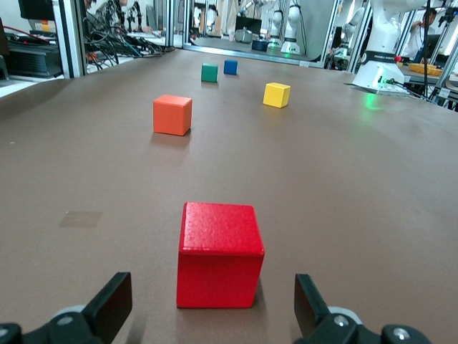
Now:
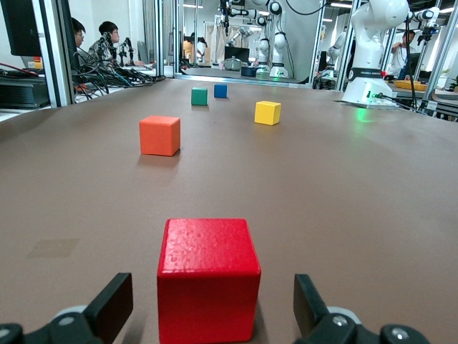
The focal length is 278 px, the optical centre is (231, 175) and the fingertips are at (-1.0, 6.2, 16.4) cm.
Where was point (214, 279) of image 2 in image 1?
[225, 257]
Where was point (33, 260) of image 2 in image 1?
[65, 229]
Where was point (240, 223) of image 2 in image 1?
[247, 210]
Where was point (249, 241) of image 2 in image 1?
[255, 226]
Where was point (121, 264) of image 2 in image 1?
[141, 238]
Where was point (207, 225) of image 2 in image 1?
[219, 210]
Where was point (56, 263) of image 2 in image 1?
[86, 233]
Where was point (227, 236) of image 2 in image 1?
[237, 221]
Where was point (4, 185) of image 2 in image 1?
[30, 157]
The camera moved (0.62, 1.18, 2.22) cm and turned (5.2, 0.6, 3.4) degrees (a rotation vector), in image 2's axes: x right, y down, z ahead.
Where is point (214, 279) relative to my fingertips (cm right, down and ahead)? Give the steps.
Same point in image 1: (225, 257)
Lens distortion: small
With the camera's turn undone = (225, 257) rotated by (-5.2, -0.6, -3.4) degrees = (228, 286)
Disparity in x = 228 - 214 = 14 px
Pixels from centre = 228 - 231 = -3 px
Depth = (focal length * move right - pixels from centre * move ahead) / disparity = (278 * 0.62 - (-3) * 2.22) / 14 = (172.36 - (-6.66)) / 14 = 179.02 / 14 = 12.8 cm
Right of the camera = (x - centre x) * depth / focal length = (214 - 231) * 12.8 / 278 = -0.8 cm
Down from the camera = (y - centre y) * depth / focal length = (279 - 175) * 12.8 / 278 = 4.8 cm
Offset = (right, down, depth) - fingertips = (-0.8, 4.8, 12.8) - (-1.0, 6.2, 16.4) = (0.2, -1.4, -3.6) cm
Is that point where the fingertips would close? maybe
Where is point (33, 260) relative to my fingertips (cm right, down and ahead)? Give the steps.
Same point in image 1: (65, 229)
Lens distortion: small
With the camera's turn undone = (65, 229) rotated by (-5.2, -0.6, -3.4) degrees = (61, 266)
Disparity in x = 61 - 33 = 28 px
Pixels from centre = 61 - 231 = -170 px
Depth = (focal length * move right - pixels from centre * move ahead) / disparity = (278 * 0.62 - (-170) * 2.22) / 28 = (172.36 - (-377.4)) / 28 = 549.76 / 28 = 19.6 cm
Right of the camera ~ -14.1 cm
Down from the camera ~ 6.1 cm
Offset = (right, down, depth) - fingertips = (-14.1, 6.1, 19.6) - (-1.0, 6.2, 16.4) = (-13.1, -0.1, 3.2) cm
Is that point where the fingertips would close? no
